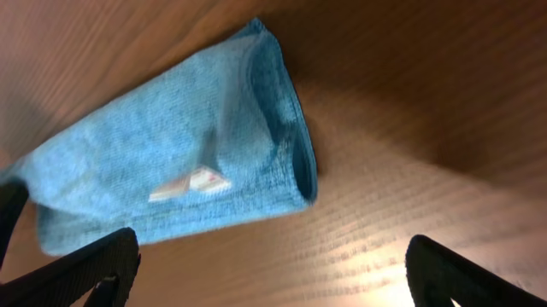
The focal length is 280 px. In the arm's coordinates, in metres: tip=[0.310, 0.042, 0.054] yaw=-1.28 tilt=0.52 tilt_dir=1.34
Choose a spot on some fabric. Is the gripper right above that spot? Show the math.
Fabric: pixel (214, 116)
Going straight down, the gripper lands at: (324, 197)
Error right in the picture ≈ -0.053 m
Error up in the picture ≈ 0.044 m
Picture right, in the arm's axes = (cos(yaw), sin(yaw)) = (cos(-1.28), sin(-1.28)) = (0.287, -0.958)
Picture up, in the arm's axes = (-sin(yaw), cos(yaw)) = (0.958, 0.287)
Move = error right · picture right + error up · picture up = -0.053 · (0.287, -0.958) + 0.044 · (0.958, 0.287) = (0.027, 0.063) m
Goal = tip + move = (0.310, 0.042) + (0.027, 0.063) = (0.337, 0.105) m
Distance to move = √(0.027² + 0.063²) = 0.069 m
Lined up (within 0.02 m)? 0.069 ≥ 0.02, so no
